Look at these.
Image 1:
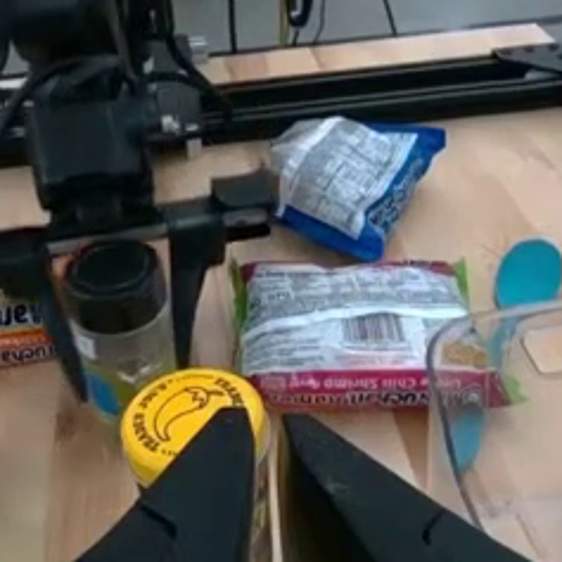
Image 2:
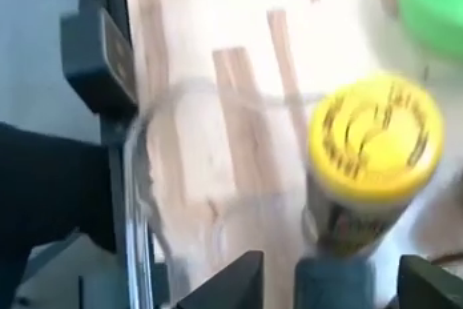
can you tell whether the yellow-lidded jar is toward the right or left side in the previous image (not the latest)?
left
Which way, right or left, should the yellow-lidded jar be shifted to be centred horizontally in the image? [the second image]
left
